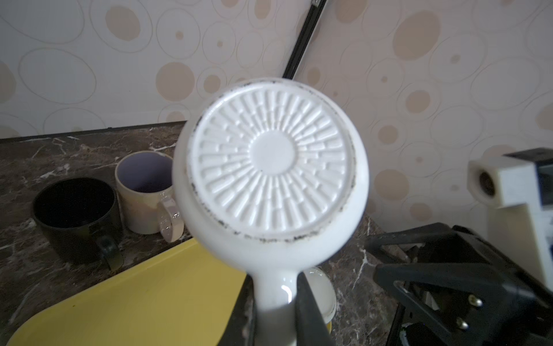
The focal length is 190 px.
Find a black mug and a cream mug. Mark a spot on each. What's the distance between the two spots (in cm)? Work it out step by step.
Black mug: at (75, 208), depth ≈ 28.8 cm
Cream mug: at (143, 171), depth ≈ 33.4 cm
Difference across the image ≈ 8.8 cm
Depth difference = 33.4 - 28.8 = 4.6 cm
Total distance = sqrt(difference across the image^2 + depth difference^2) = sqrt(8.8^2 + 4.6^2) = 9.9 cm
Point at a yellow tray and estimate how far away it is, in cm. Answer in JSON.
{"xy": [168, 302], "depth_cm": 29.6}
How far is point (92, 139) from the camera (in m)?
0.428
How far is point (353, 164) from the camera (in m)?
0.084
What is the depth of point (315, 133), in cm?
8.9
